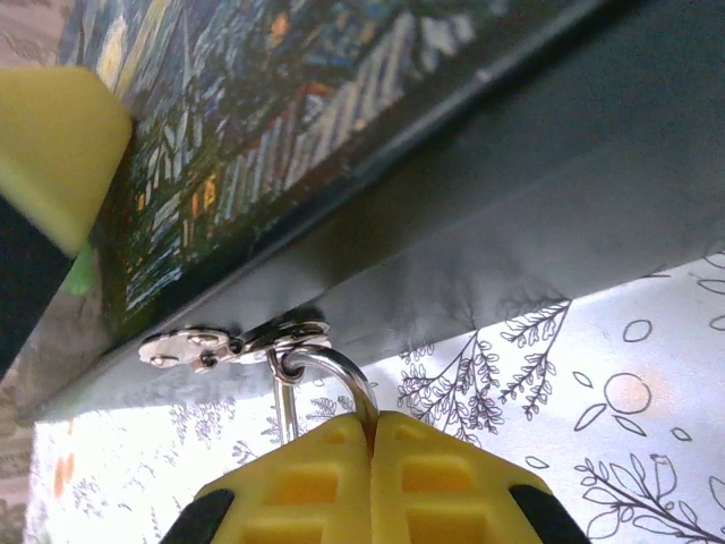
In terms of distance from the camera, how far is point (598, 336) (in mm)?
102

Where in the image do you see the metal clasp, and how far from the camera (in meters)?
(221, 343), 0.086 meters

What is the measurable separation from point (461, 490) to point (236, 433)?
16.2cm

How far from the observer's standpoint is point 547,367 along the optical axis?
0.109 metres

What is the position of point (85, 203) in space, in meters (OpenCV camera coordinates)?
(-0.053, -0.013, 0.082)

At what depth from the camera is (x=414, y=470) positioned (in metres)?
0.070

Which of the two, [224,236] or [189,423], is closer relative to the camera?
[224,236]

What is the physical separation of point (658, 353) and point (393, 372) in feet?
0.247

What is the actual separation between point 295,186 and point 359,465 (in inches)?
1.77

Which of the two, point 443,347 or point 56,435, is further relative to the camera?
point 56,435

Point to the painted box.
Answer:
[487, 204]

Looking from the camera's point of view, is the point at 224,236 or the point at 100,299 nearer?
the point at 224,236

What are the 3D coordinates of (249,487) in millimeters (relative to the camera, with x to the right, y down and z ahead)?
(-17, 32, 64)

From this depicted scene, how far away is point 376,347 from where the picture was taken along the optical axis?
12.5 centimetres

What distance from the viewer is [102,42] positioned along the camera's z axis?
0.133 m

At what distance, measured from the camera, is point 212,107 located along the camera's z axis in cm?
7.0

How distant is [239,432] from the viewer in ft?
0.675

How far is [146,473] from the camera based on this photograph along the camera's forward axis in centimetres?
27.6

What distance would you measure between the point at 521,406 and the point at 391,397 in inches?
1.76
